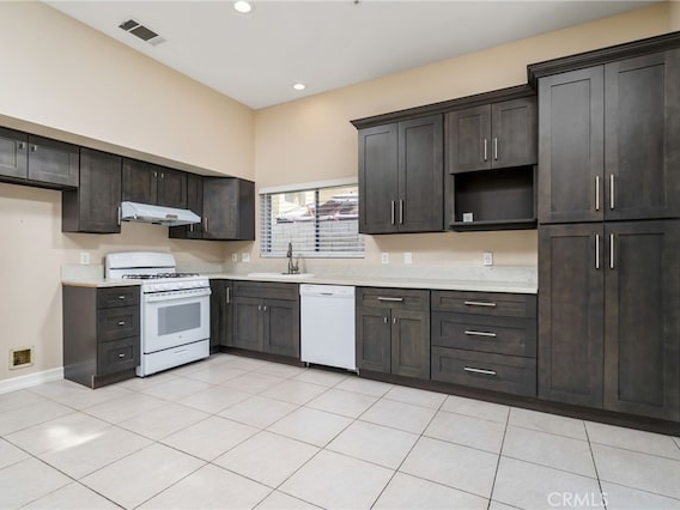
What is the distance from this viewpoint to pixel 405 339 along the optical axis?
3.35 m

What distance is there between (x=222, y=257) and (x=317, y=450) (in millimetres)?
3575

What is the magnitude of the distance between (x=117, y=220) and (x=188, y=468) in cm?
260

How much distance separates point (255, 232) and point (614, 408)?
404cm

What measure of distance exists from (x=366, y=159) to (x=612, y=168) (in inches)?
79.4

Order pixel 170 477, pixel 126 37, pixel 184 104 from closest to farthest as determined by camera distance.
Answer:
1. pixel 170 477
2. pixel 126 37
3. pixel 184 104

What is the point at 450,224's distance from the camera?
345 cm

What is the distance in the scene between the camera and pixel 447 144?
11.3ft

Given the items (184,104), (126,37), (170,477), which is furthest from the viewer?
(184,104)

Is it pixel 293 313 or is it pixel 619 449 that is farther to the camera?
pixel 293 313

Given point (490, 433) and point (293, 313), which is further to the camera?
point (293, 313)

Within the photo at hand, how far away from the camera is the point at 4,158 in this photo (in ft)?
9.31

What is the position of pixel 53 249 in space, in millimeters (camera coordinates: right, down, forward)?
(-2677, -50, 3412)

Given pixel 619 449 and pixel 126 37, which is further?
pixel 126 37

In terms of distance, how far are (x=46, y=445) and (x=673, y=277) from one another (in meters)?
4.03

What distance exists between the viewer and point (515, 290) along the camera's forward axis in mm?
2919

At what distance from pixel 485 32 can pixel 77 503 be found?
433 cm

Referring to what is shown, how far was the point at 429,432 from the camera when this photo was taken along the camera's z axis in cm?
250

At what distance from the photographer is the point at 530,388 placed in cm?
287

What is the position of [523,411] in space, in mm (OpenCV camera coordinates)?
(1371, 1170, 2891)

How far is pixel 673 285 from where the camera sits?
97.9 inches

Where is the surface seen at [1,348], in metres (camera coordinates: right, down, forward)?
(-2.86, 0.79, 3.07)

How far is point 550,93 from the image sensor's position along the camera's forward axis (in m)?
2.84
